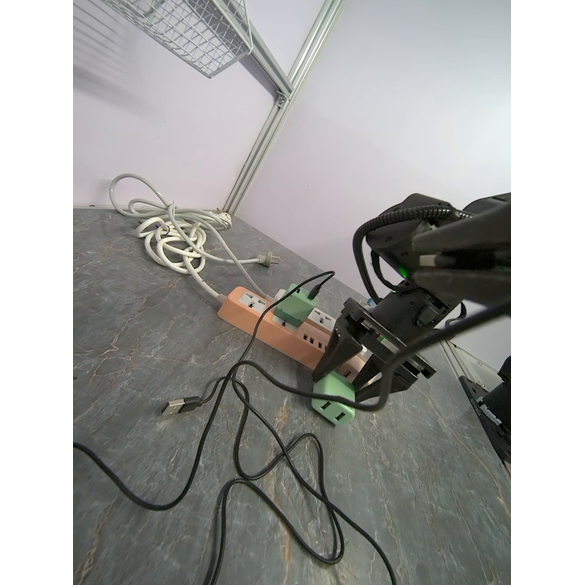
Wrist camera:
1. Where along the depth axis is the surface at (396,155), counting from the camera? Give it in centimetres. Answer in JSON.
{"value_cm": 67.3}
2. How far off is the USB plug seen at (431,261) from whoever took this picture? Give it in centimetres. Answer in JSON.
{"value_cm": 8.3}
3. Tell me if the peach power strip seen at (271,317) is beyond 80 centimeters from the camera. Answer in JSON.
{"value": false}
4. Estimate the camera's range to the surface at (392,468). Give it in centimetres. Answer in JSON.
{"value_cm": 28.0}
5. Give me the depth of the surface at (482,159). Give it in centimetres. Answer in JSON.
{"value_cm": 63.1}
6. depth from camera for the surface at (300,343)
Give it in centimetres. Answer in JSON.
{"value_cm": 33.2}
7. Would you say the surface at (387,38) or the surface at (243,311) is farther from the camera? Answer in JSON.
{"value": "surface at (387,38)"}
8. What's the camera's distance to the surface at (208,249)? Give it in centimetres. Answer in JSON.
{"value_cm": 48.3}
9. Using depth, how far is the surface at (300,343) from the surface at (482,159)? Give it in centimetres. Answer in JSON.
{"value_cm": 69.8}
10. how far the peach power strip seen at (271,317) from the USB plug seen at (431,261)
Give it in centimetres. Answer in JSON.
{"value_cm": 26.6}
